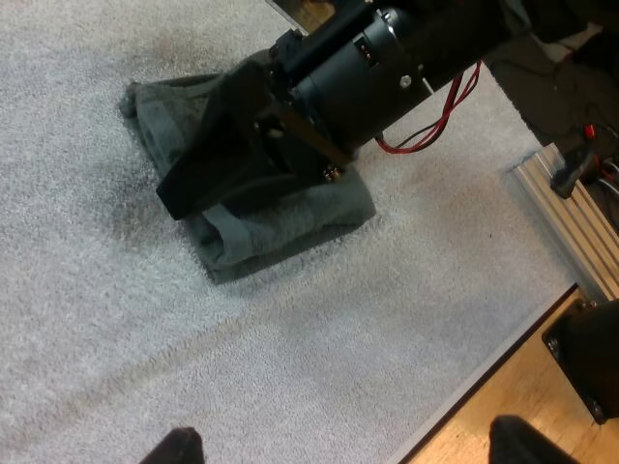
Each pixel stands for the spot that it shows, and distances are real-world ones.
<question>Calculate the distance from pixel [538, 250] to pixel [569, 139].</question>
<answer>~0.525 metres</answer>
<question>At what distance from the camera does pixel [244, 72] appear?</question>
<answer>~0.241 metres</answer>
<question>Estimate the distance that separates pixel [344, 145] and pixel [244, 72].</question>
<answer>~0.064 metres</answer>
<question>Depth check: which is nearer the camera, pixel [569, 139] or pixel [344, 145]?</question>
<answer>pixel [344, 145]</answer>
<question>Please give distance of pixel [266, 400] from pixel [250, 315].</question>
<answer>~0.054 metres</answer>
